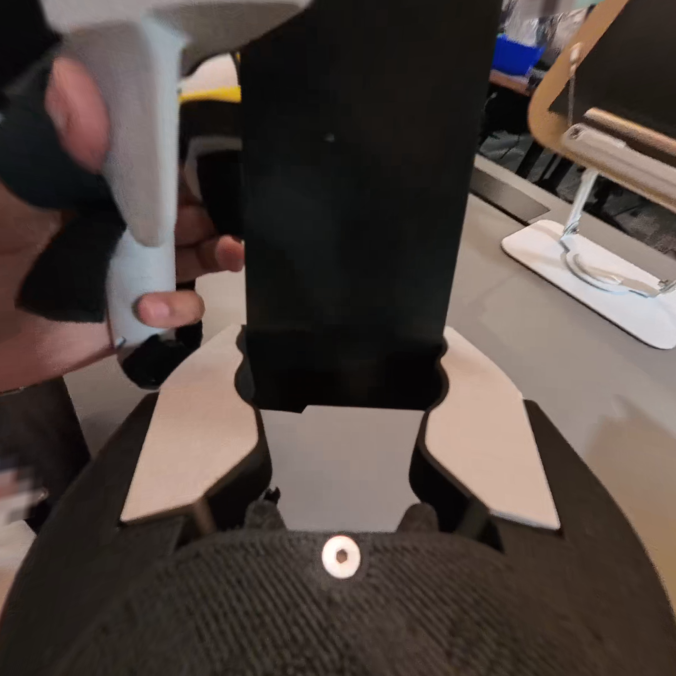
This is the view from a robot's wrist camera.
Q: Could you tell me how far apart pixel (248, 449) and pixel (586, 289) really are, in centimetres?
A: The distance is about 46.7cm.
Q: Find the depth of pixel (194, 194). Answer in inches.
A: Around 5.8in.
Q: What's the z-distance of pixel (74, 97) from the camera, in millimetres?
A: It's 75mm away.
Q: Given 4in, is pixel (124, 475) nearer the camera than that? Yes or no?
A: yes
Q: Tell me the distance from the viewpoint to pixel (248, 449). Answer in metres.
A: The depth is 0.072m.
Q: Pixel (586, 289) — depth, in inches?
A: It's 15.2in away.
